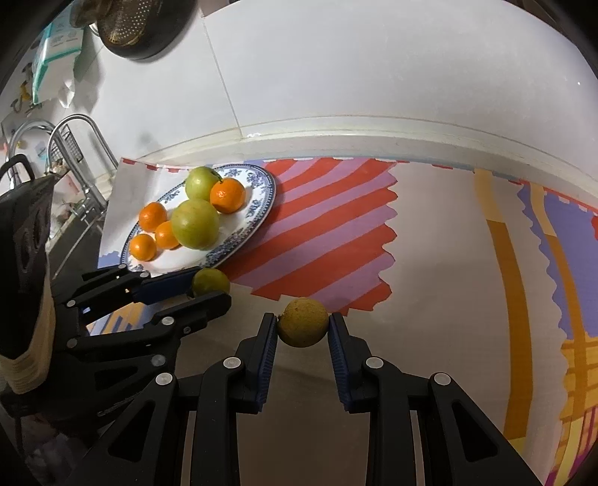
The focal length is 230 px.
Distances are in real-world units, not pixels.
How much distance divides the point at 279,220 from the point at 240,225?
3.8 cm

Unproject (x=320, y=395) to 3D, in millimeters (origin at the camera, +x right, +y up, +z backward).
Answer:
(10, -81, -118)

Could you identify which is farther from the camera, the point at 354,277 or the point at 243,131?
the point at 243,131

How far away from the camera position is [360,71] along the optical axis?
7.13 inches

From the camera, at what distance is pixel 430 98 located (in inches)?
6.90

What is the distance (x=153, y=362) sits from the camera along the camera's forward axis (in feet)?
0.264

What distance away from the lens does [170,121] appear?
297mm

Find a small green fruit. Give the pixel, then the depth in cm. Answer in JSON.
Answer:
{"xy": [210, 282], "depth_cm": 14.8}

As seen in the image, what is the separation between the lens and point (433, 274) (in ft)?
0.503

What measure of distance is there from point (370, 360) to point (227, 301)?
0.320 feet

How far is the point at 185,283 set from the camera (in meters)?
0.152

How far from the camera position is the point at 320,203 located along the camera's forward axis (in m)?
0.228

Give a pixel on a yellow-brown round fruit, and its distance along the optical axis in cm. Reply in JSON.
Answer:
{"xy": [304, 321], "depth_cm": 10.7}

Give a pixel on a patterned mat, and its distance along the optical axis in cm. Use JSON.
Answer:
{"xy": [449, 261], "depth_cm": 15.6}

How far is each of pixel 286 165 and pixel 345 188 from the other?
93mm

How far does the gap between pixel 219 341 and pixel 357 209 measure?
6.54 inches

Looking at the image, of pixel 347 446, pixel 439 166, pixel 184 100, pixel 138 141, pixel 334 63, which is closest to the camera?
pixel 347 446

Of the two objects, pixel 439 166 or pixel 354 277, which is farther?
pixel 439 166

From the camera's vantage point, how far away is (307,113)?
0.798ft

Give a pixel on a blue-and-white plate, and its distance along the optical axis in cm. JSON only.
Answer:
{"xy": [261, 201], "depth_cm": 23.1}

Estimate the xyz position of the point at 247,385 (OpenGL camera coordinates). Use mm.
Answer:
(-19, -45, -70)
